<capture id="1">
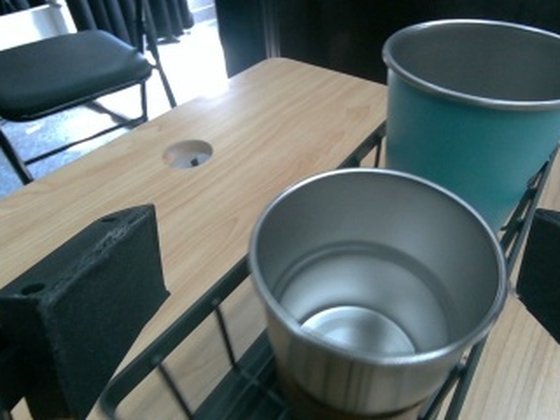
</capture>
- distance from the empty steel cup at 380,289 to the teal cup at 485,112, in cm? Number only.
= 8.9
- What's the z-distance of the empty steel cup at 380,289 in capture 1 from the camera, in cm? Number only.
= 17.4
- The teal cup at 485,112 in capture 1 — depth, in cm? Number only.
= 12.4
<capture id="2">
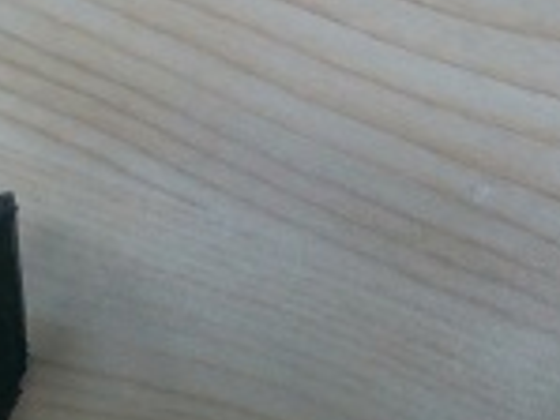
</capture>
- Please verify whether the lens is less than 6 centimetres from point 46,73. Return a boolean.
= False
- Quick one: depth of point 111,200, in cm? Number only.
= 11.2
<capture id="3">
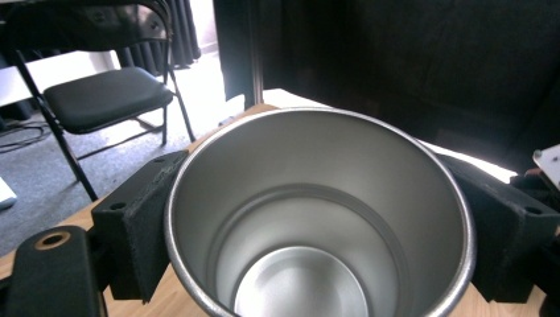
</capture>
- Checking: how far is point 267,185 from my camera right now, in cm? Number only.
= 10.4
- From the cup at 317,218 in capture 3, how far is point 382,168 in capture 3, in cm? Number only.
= 3.5
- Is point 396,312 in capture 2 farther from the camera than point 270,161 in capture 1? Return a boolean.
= False
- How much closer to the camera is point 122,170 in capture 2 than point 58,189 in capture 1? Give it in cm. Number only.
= 24.3
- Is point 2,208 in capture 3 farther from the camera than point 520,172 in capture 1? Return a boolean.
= True
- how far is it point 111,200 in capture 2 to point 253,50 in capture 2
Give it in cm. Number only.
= 3.2
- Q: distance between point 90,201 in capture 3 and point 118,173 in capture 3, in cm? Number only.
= 16.2
